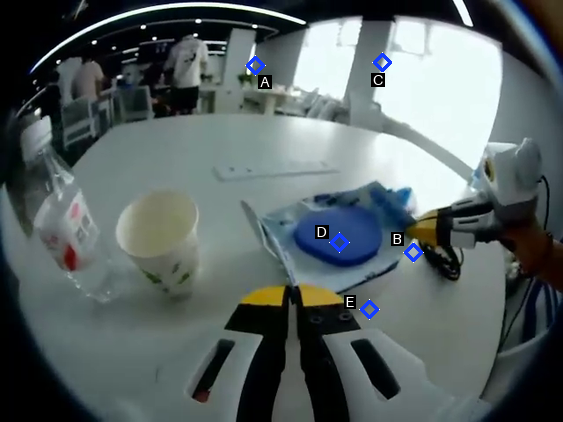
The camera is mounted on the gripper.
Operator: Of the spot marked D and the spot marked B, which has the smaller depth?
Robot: spot marked D
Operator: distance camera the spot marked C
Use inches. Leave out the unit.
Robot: 72.6
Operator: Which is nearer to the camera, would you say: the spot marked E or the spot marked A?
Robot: spot marked E
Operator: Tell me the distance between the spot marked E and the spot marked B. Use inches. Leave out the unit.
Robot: 6.0
